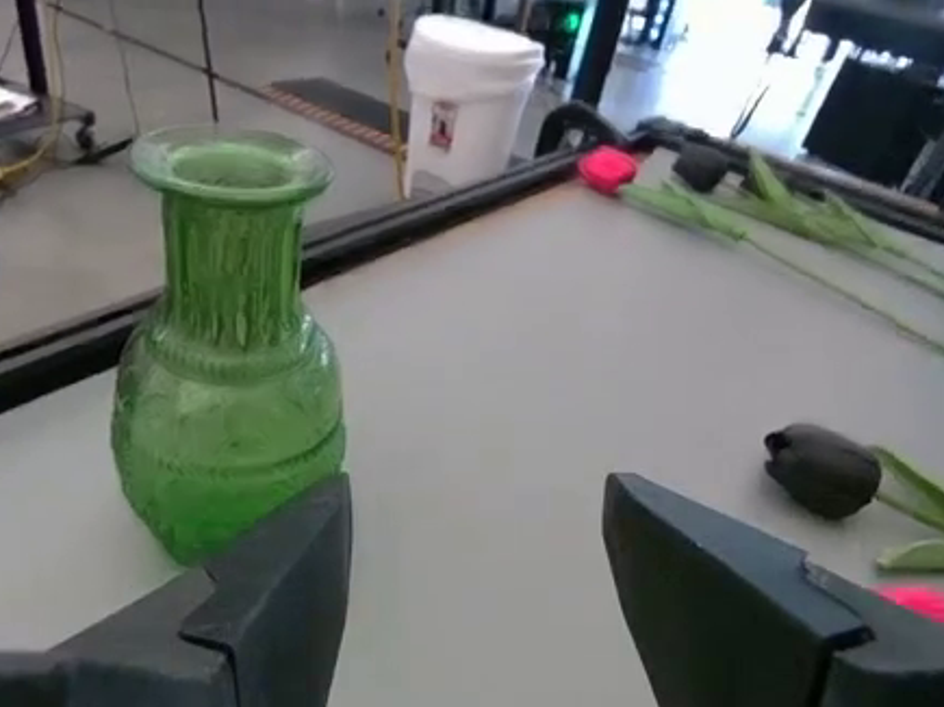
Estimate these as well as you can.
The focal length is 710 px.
Turned upside down, would this picture show the green vase on the gripper's right?
yes
Starting from the middle of the photo, should the arm slide right or left to touch the green vase?
left
